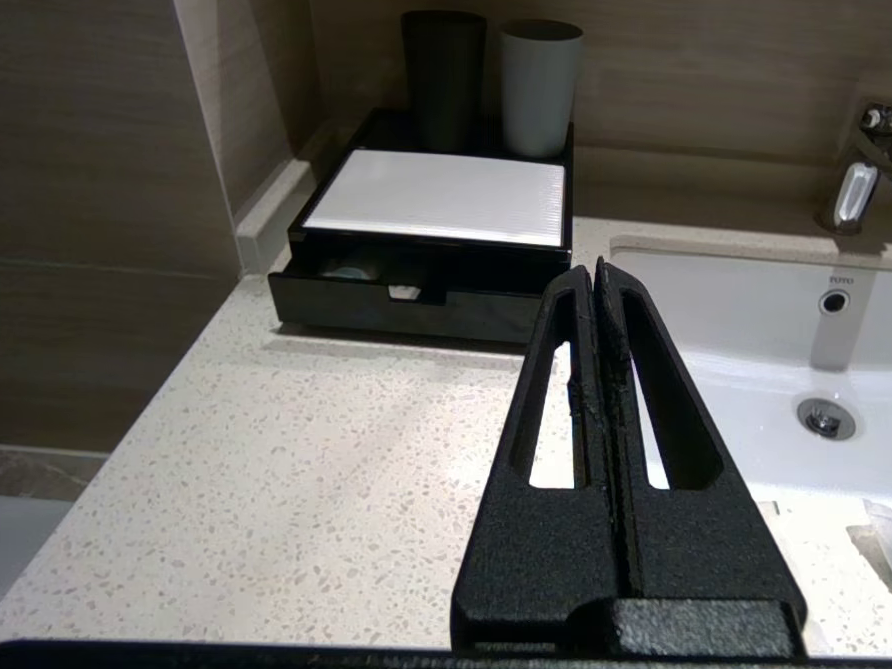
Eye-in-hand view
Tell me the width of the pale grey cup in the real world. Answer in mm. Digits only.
64
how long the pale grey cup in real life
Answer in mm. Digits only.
125
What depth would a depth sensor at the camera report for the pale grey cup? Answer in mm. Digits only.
594
